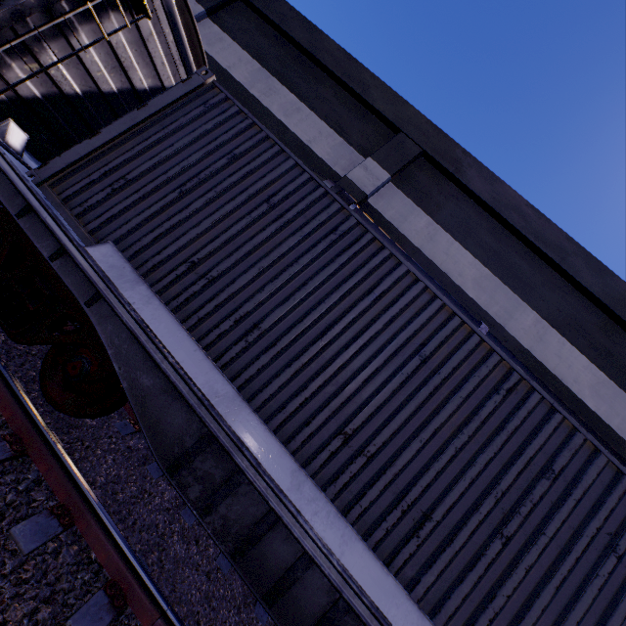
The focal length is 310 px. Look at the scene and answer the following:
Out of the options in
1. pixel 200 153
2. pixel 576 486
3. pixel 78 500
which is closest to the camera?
pixel 78 500

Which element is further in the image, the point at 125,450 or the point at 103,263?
the point at 125,450

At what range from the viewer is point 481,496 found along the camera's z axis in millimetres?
3068

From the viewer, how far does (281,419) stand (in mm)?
3164

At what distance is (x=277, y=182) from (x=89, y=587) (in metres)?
4.29

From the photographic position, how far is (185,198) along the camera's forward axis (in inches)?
151

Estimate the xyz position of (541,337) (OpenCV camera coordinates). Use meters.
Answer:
(6.19, 0.68, 8.48)

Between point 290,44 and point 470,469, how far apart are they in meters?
13.7

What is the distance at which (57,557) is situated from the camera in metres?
2.46

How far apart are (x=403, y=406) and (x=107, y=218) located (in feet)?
13.0

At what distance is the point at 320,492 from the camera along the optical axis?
2965 mm

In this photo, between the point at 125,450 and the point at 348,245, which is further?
the point at 125,450

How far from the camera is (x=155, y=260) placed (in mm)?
3559

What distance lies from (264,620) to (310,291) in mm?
4227

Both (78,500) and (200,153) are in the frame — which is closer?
(78,500)

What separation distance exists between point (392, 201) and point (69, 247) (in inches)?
327

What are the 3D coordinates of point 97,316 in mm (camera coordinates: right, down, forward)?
(-2265, 36, 3287)

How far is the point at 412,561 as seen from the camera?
9.55 feet

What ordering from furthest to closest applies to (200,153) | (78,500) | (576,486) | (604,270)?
(604,270) → (200,153) → (576,486) → (78,500)

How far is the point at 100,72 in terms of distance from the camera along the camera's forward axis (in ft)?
16.9

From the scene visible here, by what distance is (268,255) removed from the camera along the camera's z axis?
363 centimetres

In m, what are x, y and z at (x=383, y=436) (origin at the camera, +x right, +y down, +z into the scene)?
(0.72, 1.25, 3.16)

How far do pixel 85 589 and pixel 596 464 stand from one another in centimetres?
475
